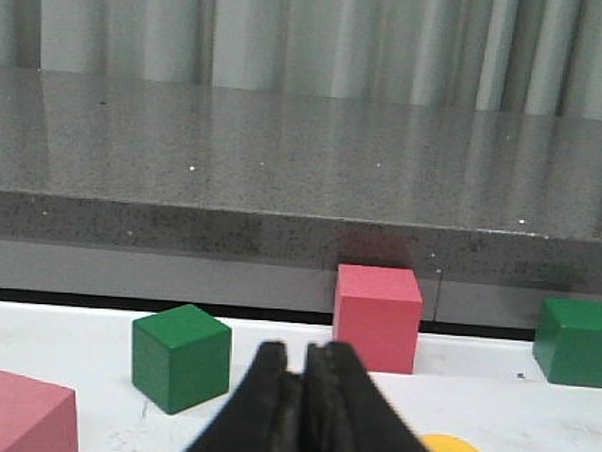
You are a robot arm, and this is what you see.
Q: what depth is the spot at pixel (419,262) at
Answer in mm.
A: 572 mm
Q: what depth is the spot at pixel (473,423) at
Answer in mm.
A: 471 mm
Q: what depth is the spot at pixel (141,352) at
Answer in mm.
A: 465 mm
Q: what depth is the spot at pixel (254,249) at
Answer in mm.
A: 575 mm
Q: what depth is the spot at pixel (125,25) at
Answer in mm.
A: 1156 mm
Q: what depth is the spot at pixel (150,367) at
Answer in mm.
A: 460 mm
